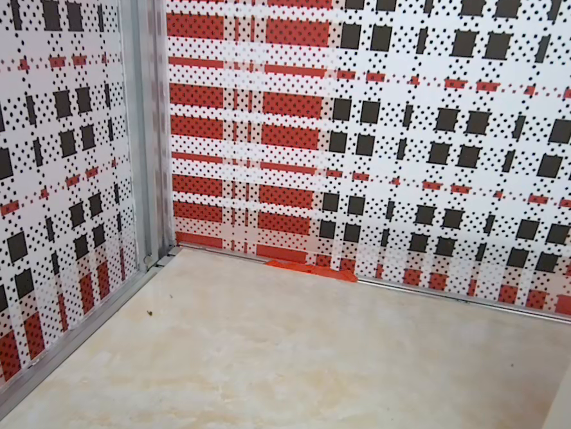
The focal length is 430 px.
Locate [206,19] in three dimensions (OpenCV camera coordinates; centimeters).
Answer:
(-8.8, -19.6, 49.1)

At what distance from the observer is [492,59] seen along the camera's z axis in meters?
0.449

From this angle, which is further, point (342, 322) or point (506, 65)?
point (506, 65)

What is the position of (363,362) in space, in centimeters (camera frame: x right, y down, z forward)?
(6.6, 11.9, 36.6)

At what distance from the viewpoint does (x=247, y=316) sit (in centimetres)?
41.2

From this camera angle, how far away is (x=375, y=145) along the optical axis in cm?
50.1

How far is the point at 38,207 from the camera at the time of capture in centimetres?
38.7

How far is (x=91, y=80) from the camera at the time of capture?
442mm

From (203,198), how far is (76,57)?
0.210 metres

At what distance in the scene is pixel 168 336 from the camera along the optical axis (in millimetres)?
374

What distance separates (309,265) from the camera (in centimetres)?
56.2

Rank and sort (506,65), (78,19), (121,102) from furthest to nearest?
(121,102) > (506,65) > (78,19)

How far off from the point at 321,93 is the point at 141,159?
0.729 feet

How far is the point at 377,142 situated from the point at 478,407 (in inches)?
10.89

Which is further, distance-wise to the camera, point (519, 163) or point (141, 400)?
point (519, 163)

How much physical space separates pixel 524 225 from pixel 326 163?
228 mm

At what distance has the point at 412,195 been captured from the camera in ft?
1.678

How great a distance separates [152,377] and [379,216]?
0.317 m

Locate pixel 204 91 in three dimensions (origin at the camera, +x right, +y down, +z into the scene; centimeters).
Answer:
(-9.6, -13.1, 51.6)

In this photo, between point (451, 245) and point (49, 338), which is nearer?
point (49, 338)

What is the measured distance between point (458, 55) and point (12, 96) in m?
0.409

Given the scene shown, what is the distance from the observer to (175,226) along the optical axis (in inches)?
22.97

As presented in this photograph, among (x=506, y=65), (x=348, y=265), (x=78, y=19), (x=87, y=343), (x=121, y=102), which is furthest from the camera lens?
(x=348, y=265)
